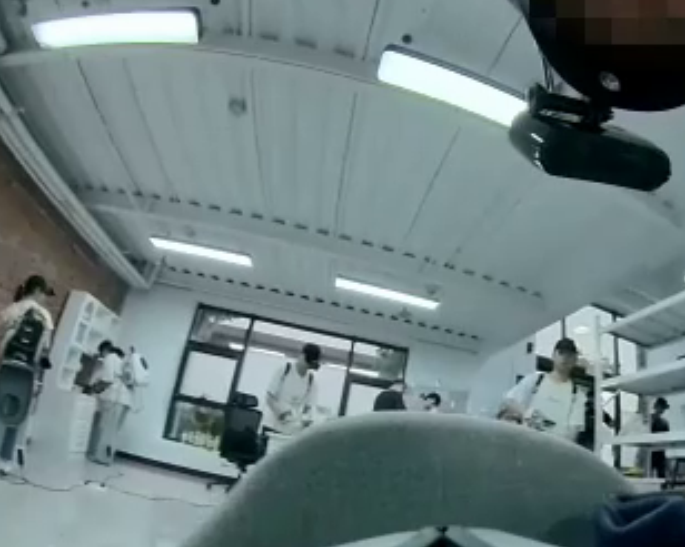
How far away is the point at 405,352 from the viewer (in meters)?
5.01

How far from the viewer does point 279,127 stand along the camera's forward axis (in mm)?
2650

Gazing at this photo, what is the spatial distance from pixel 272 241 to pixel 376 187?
4.408 feet

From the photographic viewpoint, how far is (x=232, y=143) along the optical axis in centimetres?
289.3

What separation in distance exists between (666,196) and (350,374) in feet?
14.31

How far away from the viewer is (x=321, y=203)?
10.899ft

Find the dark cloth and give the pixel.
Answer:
(668,523)

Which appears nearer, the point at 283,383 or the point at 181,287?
the point at 283,383

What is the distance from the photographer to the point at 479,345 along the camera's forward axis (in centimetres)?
504.8

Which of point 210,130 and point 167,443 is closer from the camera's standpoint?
point 210,130

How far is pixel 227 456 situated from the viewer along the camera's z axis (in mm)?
3546

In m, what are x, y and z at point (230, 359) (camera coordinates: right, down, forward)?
(-1.665, 1.180, 4.868)

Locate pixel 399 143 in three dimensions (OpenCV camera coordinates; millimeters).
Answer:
(382, -969, 2485)

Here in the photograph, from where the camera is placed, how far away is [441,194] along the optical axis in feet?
9.16

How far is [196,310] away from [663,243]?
19.244 ft

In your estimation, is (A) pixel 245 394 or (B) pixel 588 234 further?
(A) pixel 245 394

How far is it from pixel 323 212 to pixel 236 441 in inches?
111.30

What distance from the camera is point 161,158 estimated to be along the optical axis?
10.581 feet
